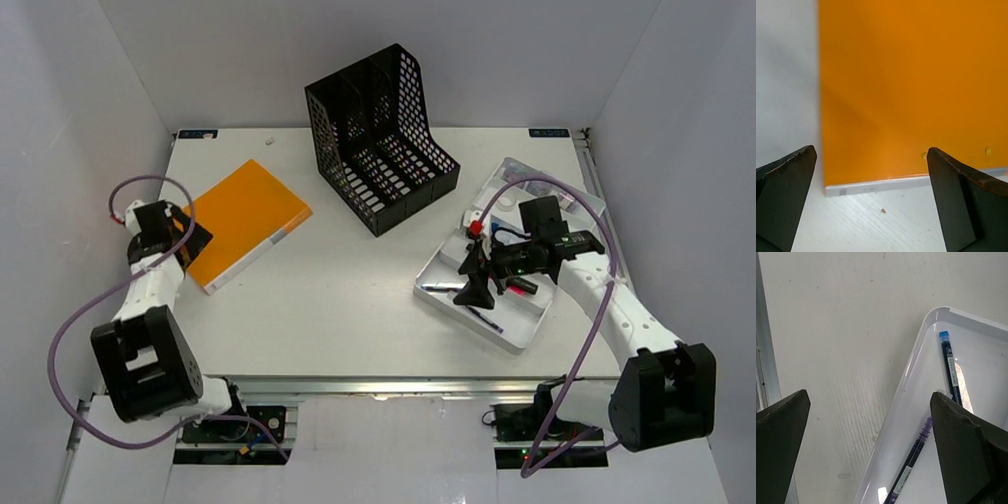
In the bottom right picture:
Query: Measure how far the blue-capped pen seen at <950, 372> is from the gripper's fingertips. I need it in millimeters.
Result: Approximately 145 mm.
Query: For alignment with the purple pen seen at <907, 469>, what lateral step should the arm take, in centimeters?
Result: About 3.4 cm to the right, I think.
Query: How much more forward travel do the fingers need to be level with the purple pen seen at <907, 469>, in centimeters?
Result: 0.8 cm ahead.
